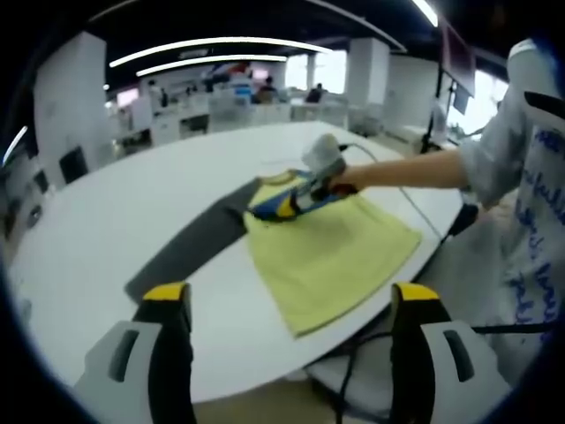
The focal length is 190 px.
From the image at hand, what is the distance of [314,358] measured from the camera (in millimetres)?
193

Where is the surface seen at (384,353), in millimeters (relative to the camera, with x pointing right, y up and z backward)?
(145, -224, -191)

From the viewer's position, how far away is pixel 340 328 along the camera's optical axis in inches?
9.07

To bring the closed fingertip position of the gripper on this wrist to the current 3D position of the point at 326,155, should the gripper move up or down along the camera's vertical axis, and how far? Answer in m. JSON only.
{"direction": "up", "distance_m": 0.141}

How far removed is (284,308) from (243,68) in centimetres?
713.7

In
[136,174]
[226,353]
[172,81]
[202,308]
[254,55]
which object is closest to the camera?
[226,353]

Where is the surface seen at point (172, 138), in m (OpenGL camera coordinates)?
(-1.454, 0.853, -1.904)

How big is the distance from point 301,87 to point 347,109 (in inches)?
170.62

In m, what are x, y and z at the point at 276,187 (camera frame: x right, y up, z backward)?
(-0.035, 0.054, -0.532)

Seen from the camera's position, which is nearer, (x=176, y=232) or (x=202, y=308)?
(x=202, y=308)

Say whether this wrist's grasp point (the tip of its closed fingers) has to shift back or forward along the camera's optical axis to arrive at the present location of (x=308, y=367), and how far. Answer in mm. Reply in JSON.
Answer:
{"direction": "forward", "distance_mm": 61}

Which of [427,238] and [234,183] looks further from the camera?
[234,183]

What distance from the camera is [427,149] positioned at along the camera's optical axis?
876mm

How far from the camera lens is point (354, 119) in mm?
3219

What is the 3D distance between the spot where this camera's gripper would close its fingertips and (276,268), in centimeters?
20.2

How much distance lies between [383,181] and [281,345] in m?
0.32

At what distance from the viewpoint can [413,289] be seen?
3.46 inches

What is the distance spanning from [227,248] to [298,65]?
7.29m

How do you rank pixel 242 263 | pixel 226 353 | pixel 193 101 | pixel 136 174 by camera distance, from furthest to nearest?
pixel 193 101 > pixel 136 174 > pixel 242 263 > pixel 226 353

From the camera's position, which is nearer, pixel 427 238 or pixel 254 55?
pixel 427 238

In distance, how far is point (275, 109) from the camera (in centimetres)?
239.4

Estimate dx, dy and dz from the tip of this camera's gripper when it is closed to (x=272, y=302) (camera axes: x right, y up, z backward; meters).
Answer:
(-0.024, -0.099, -0.141)

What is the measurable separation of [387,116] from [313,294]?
558.0 centimetres

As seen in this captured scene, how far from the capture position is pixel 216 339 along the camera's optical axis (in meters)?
0.20

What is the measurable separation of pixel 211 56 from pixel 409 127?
6.25 metres

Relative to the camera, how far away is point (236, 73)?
5.13 m

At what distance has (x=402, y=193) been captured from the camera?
55.4 cm
